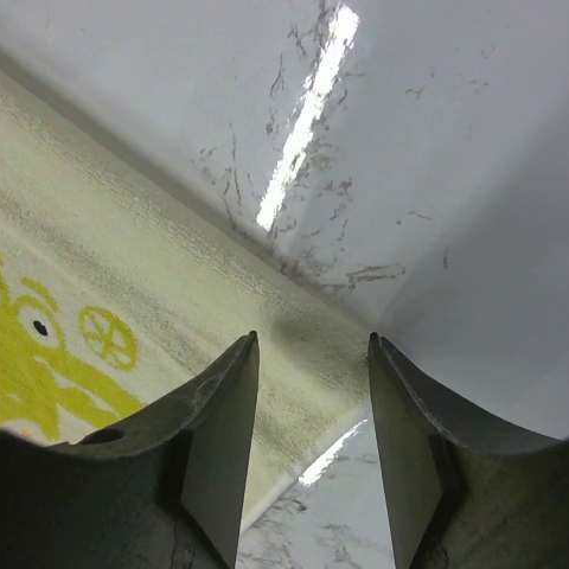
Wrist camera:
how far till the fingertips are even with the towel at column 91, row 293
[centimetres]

4.5 cm

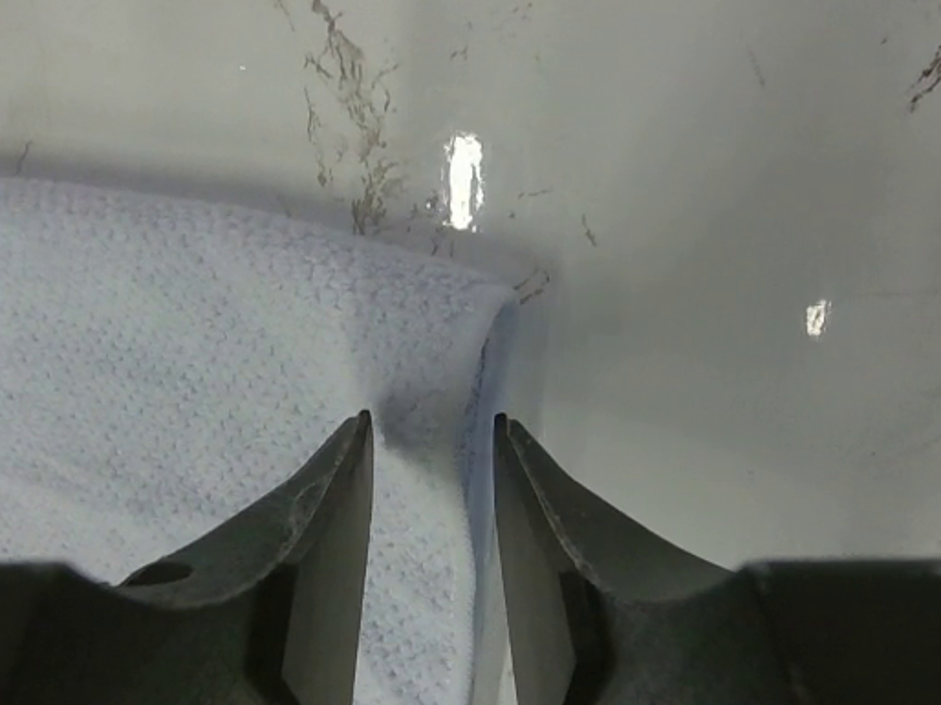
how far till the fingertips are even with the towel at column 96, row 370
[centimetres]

4.7 cm

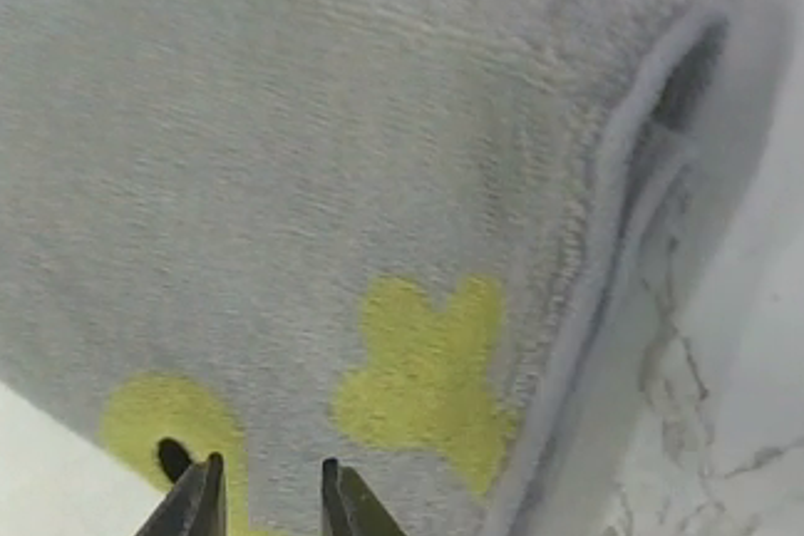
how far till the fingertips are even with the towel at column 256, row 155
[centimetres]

7.9 cm

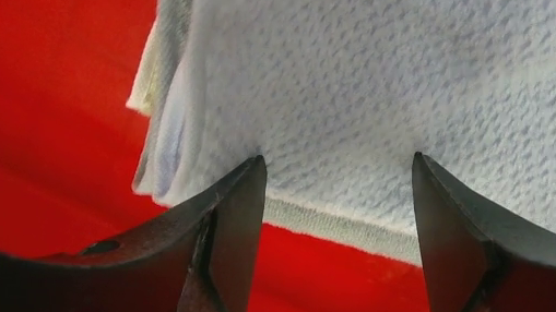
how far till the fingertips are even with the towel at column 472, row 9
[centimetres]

3.2 cm

